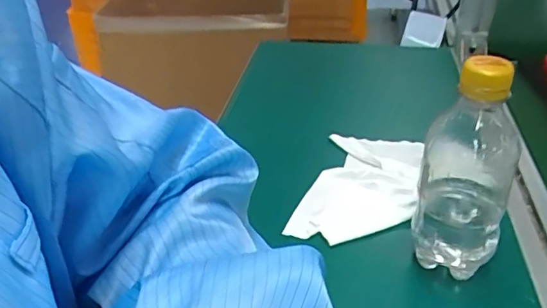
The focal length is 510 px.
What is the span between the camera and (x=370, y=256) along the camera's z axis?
0.424 m

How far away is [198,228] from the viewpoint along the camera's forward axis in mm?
269

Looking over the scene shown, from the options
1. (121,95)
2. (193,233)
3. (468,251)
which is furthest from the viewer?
(468,251)

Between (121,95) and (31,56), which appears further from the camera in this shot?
(121,95)

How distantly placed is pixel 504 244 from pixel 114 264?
277 mm

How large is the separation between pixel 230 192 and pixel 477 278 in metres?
0.202

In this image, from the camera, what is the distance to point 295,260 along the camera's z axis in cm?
22.9

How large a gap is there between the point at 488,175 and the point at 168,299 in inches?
10.69

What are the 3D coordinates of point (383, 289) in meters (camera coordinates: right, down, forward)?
(0.087, 0.107, 0.404)

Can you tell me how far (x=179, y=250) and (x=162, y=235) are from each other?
12 millimetres

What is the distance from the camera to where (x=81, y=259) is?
0.823 feet

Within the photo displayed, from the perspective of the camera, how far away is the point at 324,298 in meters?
0.224

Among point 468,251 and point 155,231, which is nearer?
point 155,231

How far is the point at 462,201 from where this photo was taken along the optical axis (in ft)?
1.280

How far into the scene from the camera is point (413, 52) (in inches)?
34.27

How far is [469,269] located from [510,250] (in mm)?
32

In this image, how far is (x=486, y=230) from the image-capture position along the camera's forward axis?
14.50 inches

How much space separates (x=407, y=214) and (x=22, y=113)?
33.3 centimetres

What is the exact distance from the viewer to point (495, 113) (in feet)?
1.090

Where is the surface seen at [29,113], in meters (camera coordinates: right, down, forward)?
(-0.099, -0.016, 0.208)

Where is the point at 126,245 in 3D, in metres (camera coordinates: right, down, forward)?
(-0.077, 0.048, 0.268)

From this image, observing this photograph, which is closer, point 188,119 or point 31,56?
point 31,56

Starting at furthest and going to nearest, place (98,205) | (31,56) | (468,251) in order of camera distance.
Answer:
(468,251) → (98,205) → (31,56)
